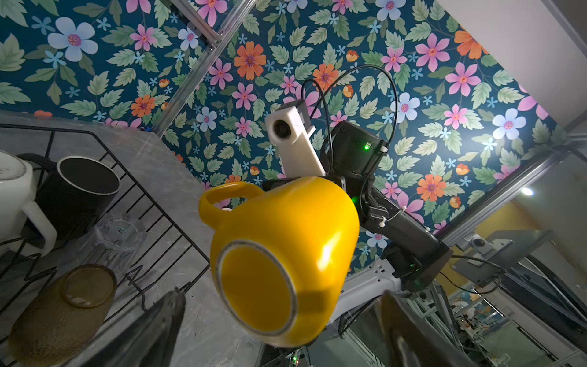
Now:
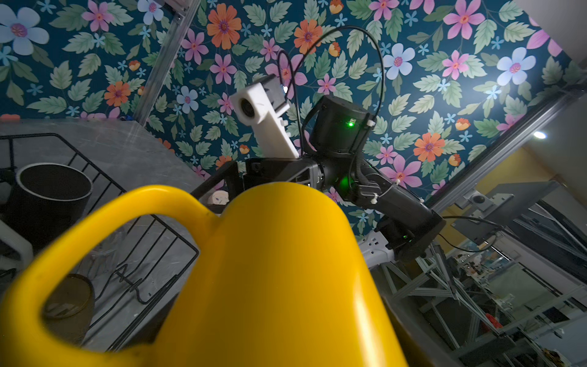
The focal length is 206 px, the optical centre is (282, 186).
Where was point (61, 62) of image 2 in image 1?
[102, 72]
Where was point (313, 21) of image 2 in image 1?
[330, 65]
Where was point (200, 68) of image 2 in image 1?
[223, 93]
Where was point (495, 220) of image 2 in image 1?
[497, 263]
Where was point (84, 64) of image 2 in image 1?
[121, 75]
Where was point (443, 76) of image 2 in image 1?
[445, 125]
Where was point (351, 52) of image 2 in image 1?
[362, 95]
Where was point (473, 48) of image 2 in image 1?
[471, 104]
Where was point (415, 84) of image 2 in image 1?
[419, 129]
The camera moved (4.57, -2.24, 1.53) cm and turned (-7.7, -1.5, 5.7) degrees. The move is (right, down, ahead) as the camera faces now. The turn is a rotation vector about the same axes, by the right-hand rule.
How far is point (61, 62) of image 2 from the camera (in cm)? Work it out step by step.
Same point in image 1: (102, 72)
Lens distortion: small, but non-square pixels can throw off triangulation
Depth ≈ 49.5 cm
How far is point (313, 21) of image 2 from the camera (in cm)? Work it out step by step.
Same point in image 1: (330, 65)
Lens distortion: small, but non-square pixels can throw off triangulation
Depth ≈ 62.8 cm
